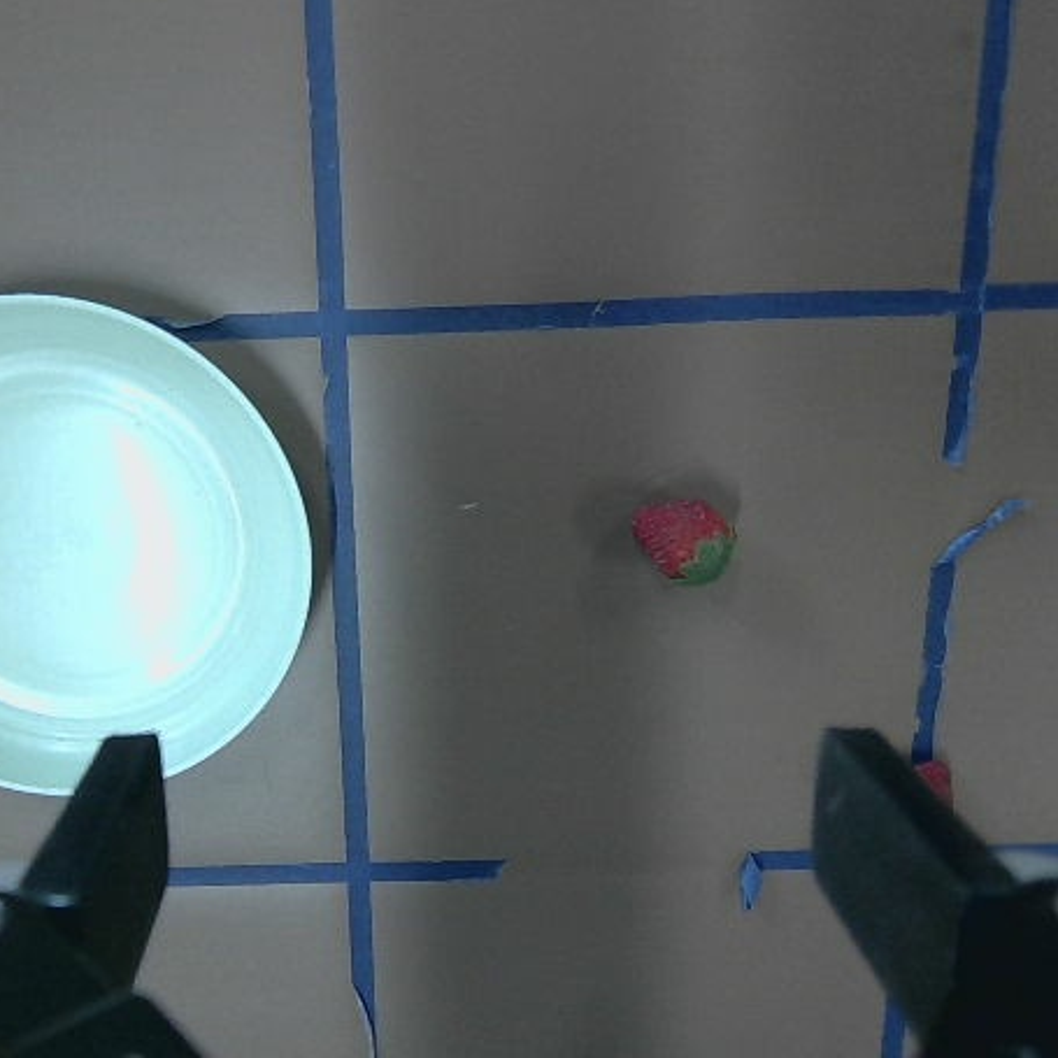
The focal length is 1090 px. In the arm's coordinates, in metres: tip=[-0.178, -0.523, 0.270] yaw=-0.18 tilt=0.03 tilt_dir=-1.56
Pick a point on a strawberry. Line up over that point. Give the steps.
Strawberry: pixel (687, 540)
Spot straight below the gripper: (450, 436)
Offset right in the image ≈ 0.087 m
Offset up in the image ≈ -0.035 m
Image right, in the arm's axes = (cos(yaw), sin(yaw)) = (cos(-0.18), sin(-0.18)) = (0.984, -0.179)
Image up, in the arm's axes = (-sin(yaw), cos(yaw)) = (0.179, 0.984)
Move = offset right · image right + offset up · image up = 0.087 · (0.984, -0.179) + (-0.035) · (0.179, 0.984) = (0.079, -0.050) m
Target = tip + move = (-0.178, -0.523) + (0.079, -0.050) = (-0.099, -0.573) m
Length of the move = √(0.079² + (-0.050)²) = 0.093 m
Lined up before the move (within 0.02 m)? 0.093 ≥ 0.02, so no
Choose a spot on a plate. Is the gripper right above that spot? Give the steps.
Plate: pixel (52, 552)
Spot straight below the gripper: (450, 436)
Offset right in the image ≈ -0.157 m
Offset up in the image ≈ -0.043 m
Image right, in the arm's axes = (cos(yaw), sin(yaw)) = (cos(-0.18), sin(-0.18)) = (0.984, -0.179)
Image up, in the arm's axes = (-sin(yaw), cos(yaw)) = (0.179, 0.984)
Move = offset right · image right + offset up · image up = -0.157 · (0.984, -0.179) + (-0.043) · (0.179, 0.984) = (-0.162, -0.014) m
Target = tip + move = (-0.178, -0.523) + (-0.162, -0.014) = (-0.340, -0.537) m
Length of the move = √((-0.162)² + (-0.014)²) = 0.163 m
Lined up (within 0.02 m)? 0.163 ≥ 0.02, so no
